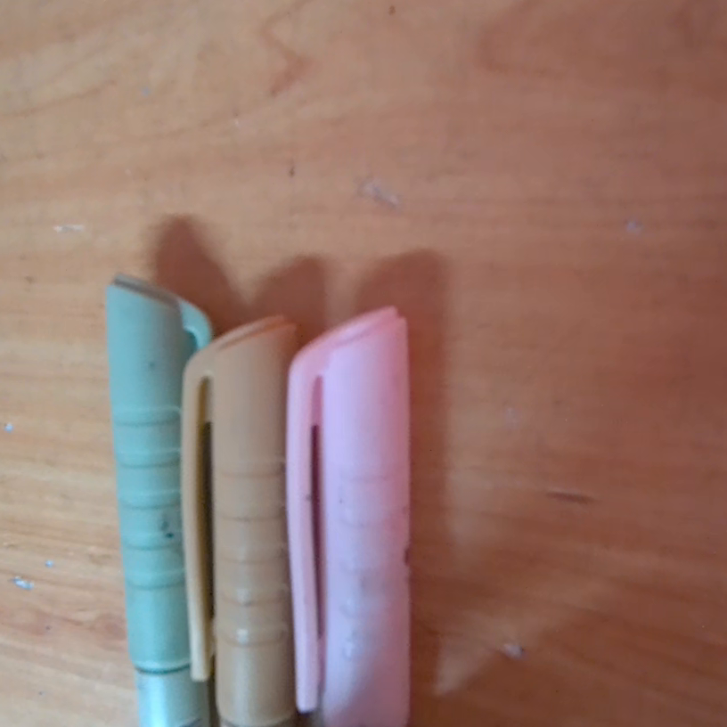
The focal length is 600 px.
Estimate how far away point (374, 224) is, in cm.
8.9
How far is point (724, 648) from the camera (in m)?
0.081
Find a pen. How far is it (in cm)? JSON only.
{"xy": [348, 393], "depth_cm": 8.0}
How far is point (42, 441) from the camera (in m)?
0.113
